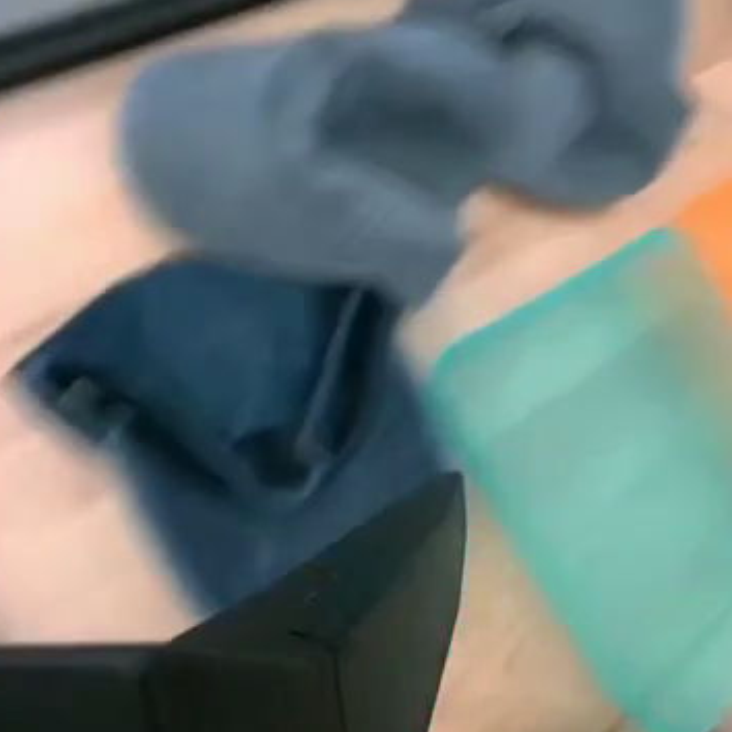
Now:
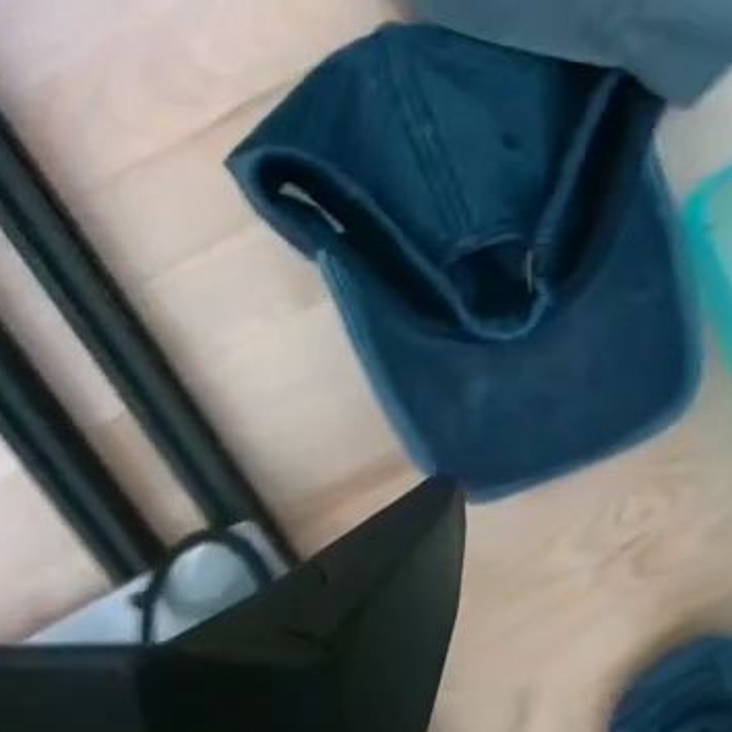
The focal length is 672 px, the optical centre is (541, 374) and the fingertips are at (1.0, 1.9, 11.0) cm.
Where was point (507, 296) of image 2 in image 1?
[288, 467]
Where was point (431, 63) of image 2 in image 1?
[206, 287]
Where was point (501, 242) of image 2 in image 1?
[277, 423]
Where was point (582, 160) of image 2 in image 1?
[343, 350]
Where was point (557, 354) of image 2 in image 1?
[335, 511]
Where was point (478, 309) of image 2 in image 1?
[264, 478]
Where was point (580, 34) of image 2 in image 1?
[329, 259]
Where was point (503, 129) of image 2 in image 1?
[273, 332]
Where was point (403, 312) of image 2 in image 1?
[190, 491]
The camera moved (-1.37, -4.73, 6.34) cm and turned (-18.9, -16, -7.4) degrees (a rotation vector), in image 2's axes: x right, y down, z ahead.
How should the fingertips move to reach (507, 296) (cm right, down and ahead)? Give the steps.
In image 1: (288, 467)
Lens distortion: small
Without the rotation = (288, 467) rotated by (18.9, 16, 7.4) degrees = (490, 223)
Parallax in y = 223 - 296 = -73 px
Pixels from centre = 223 - 374 = -151 px
Depth = (focal length * move down - pixels from centre * move ahead) / parallax = (672 * (-4.73) - (-151) * 6.34) / (-73) = (-3178.56 - (-957.34)) / (-73) = -2221.22 / (-73) = 30.4 cm
Right of the camera = (x - centre x) * depth / focal length = (507 - 541) * 30.4 / 672 = -1.5 cm
Down from the camera = (y - centre y) * depth / focal length = (296 - 374) * 30.4 / 672 = -3.5 cm
From the fingertips = (right, down, depth) - fingertips = (-1.5, -3.5, 30.4) - (1.0, 1.9, 11.0) = (-2.5, -5.4, 19.4) cm
Between the fingers? no
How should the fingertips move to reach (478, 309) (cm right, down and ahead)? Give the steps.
In image 1: (264, 478)
Lens distortion: small
Without the rotation = (264, 478) rotated by (18.9, 16, 7.4) degrees = (469, 231)
Parallax in y = 231 - 309 = -78 px
Pixels from centre = 231 - 374 = -143 px
Depth = (focal length * move down - pixels from centre * move ahead) / parallax = (672 * (-4.73) - (-143) * 6.34) / (-78) = (-3178.56 - (-906.62)) / (-78) = -2271.94 / (-78) = 29.1 cm
Right of the camera = (x - centre x) * depth / focal length = (478 - 541) * 29.1 / 672 = -2.7 cm
Down from the camera = (y - centre y) * depth / focal length = (309 - 374) * 29.1 / 672 = -2.8 cm
From the fingertips = (right, down, depth) - fingertips = (-2.7, -2.8, 29.1) - (1.0, 1.9, 11.0) = (-3.7, -4.7, 18.1) cm
Between the fingers? no
